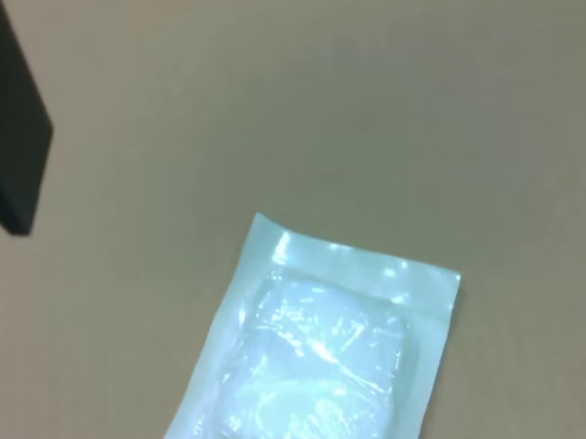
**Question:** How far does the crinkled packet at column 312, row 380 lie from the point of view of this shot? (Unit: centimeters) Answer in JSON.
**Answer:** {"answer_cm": 23}

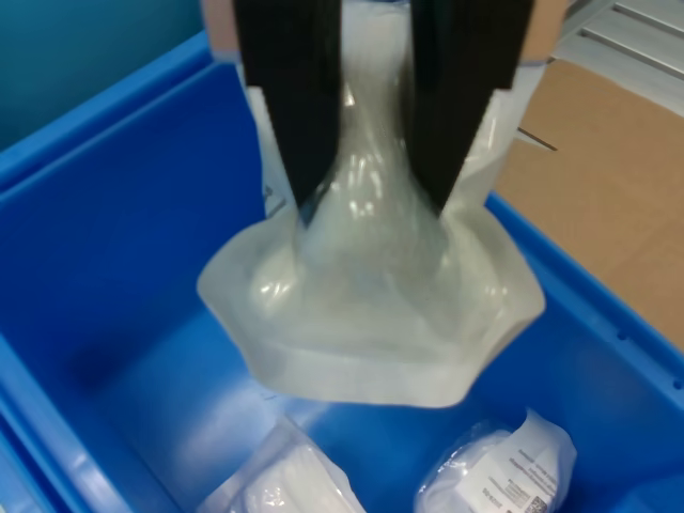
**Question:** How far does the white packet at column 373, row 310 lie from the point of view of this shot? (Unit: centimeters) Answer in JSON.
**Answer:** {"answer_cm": 11}

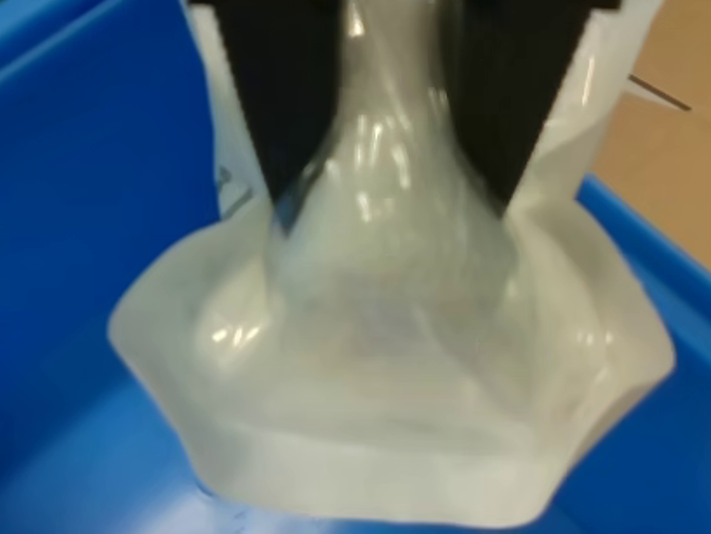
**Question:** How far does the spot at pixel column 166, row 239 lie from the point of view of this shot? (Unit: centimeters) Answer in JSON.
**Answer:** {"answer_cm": 31}

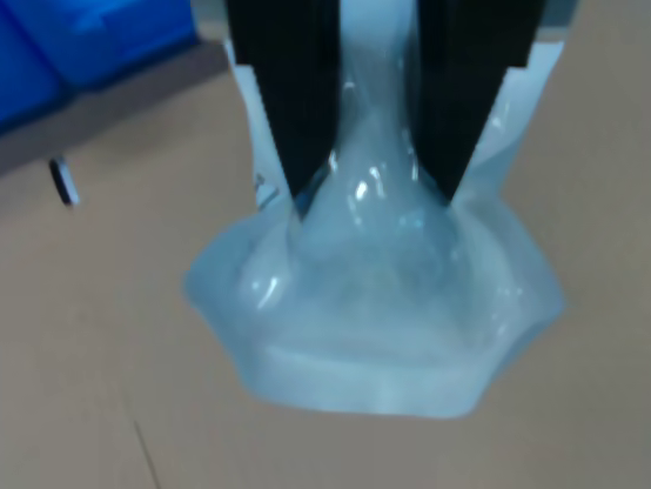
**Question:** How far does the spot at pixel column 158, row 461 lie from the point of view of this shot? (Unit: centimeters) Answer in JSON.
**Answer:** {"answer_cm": 28}

